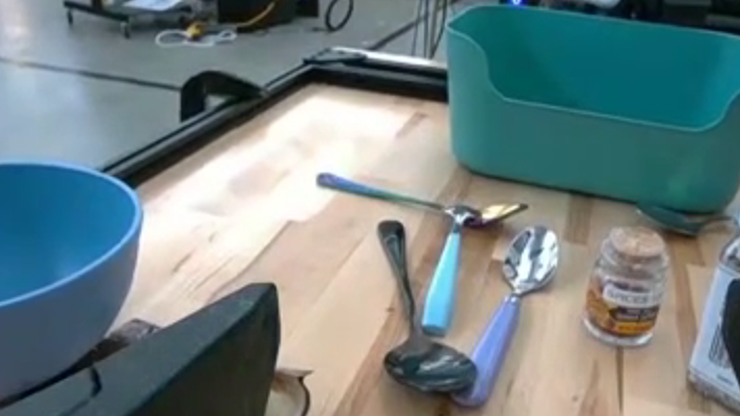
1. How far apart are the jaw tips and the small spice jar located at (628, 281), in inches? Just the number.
10.4
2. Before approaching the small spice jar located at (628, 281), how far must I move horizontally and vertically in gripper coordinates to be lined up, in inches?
3.5 right / 4.4 down
